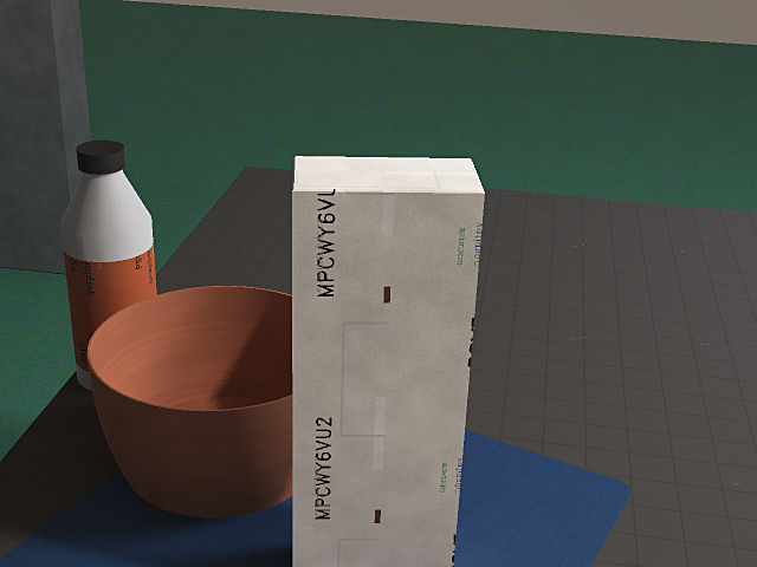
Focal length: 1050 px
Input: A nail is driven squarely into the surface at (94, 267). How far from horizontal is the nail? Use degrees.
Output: 0°.
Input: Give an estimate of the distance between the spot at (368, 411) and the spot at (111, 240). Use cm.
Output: 26 cm.
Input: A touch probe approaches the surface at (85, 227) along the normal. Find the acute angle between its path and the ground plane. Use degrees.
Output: 26°.
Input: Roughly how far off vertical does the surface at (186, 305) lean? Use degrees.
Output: 2°.
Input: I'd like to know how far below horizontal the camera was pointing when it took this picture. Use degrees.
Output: 26°.
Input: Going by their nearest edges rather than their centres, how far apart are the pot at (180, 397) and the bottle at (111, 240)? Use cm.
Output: 3 cm.
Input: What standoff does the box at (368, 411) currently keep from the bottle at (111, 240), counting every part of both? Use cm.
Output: 20 cm.
